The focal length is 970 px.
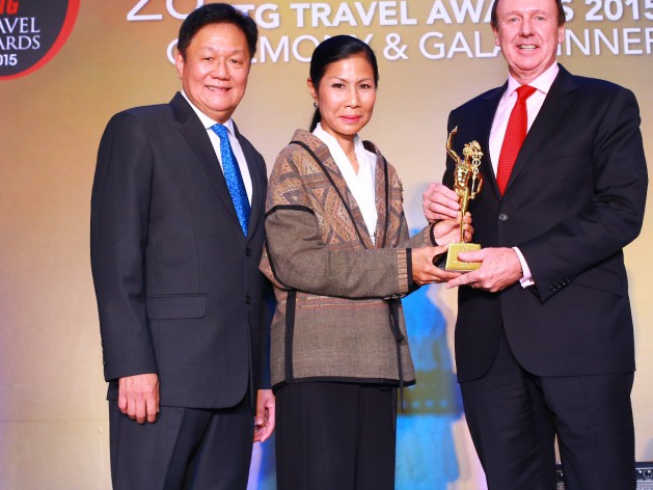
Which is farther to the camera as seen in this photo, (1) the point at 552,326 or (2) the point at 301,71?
(2) the point at 301,71

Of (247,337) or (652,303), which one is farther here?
(652,303)

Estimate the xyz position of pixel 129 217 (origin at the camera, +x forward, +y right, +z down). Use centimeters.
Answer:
(242, -49, -7)

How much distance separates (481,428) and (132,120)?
1189 millimetres

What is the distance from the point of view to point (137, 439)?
2389 mm

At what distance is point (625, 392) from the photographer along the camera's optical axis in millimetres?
2423

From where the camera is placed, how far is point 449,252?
91.6 inches

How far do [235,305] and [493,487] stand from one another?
0.79m

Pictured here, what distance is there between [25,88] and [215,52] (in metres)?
2.08

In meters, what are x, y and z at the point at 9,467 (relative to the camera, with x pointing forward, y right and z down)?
(4.23, -1.36, 0.95)

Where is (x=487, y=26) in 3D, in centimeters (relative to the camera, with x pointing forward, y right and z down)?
(433, 73, -99)

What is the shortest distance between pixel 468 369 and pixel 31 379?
2.44 metres

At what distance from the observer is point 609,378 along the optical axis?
2.39 m

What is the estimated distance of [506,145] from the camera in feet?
8.34

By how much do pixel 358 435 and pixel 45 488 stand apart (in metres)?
2.38

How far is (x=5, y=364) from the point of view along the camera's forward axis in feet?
14.1

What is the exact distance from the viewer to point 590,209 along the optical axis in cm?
244

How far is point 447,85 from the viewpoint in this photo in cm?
430

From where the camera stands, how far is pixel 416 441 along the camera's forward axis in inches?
165

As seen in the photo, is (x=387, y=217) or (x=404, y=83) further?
(x=404, y=83)

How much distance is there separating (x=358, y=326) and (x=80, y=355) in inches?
90.5
